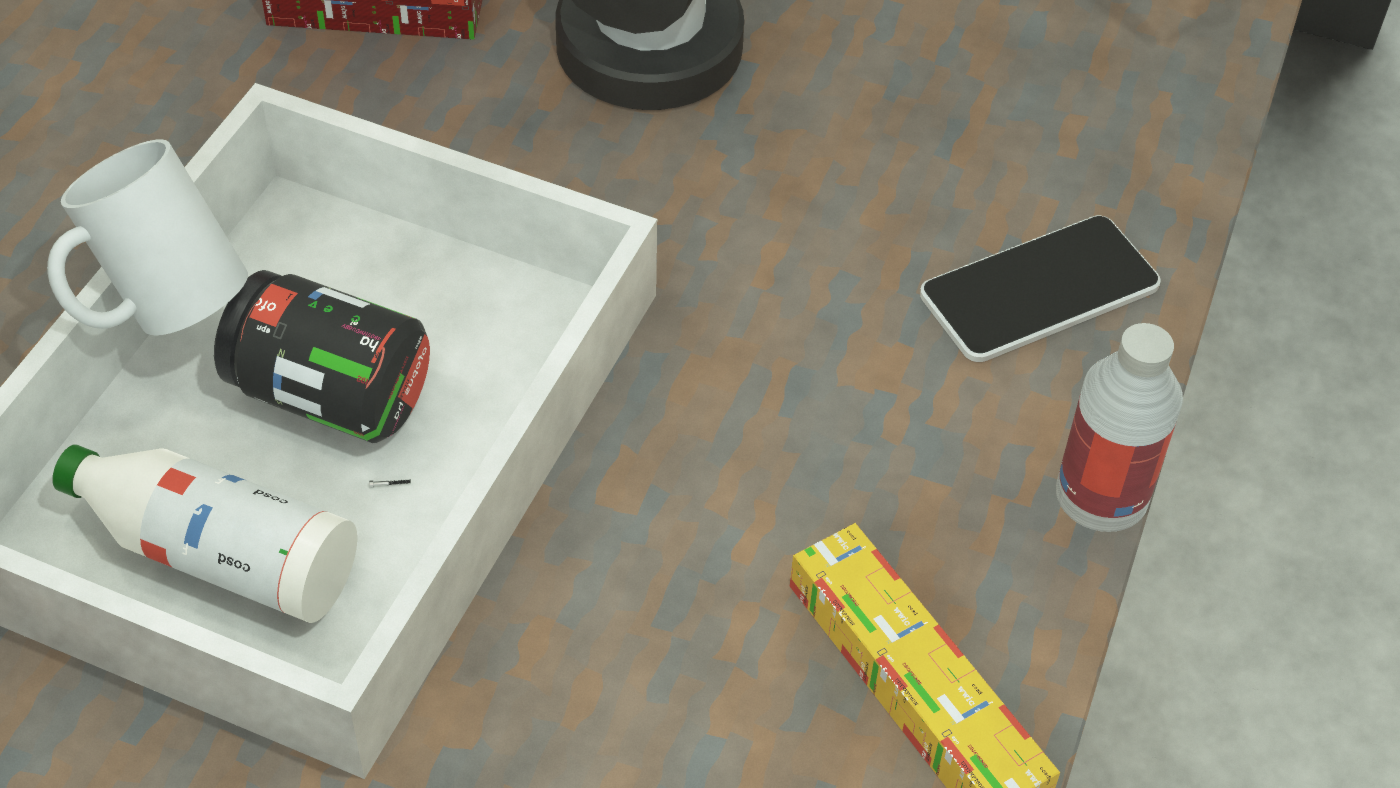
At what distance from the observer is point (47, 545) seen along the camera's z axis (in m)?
1.269

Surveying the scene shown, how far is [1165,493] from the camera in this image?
7.096 ft

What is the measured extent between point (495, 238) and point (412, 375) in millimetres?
147

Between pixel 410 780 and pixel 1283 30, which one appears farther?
pixel 1283 30

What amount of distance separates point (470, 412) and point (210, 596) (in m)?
0.204

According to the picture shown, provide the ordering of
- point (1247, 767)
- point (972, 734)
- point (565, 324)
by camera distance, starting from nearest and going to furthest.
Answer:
1. point (972, 734)
2. point (565, 324)
3. point (1247, 767)

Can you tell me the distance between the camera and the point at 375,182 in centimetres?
142.6

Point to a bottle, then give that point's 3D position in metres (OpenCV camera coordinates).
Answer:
(1121,432), at (0.247, 0.023, 1.223)

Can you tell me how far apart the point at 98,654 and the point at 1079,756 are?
1056 mm

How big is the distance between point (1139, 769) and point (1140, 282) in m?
0.700

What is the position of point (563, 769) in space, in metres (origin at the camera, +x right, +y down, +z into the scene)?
(-0.078, 0.213, 1.187)

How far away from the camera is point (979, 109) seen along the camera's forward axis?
153.3cm

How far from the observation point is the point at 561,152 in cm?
149.4

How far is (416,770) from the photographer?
1.184m

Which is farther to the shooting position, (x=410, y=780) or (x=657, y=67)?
(x=657, y=67)

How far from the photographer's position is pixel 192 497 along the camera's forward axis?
1216 millimetres

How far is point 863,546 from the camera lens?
4.086ft

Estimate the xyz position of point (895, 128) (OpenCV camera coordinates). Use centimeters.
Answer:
(14.2, -19.3, 151.8)

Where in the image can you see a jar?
(322,354)
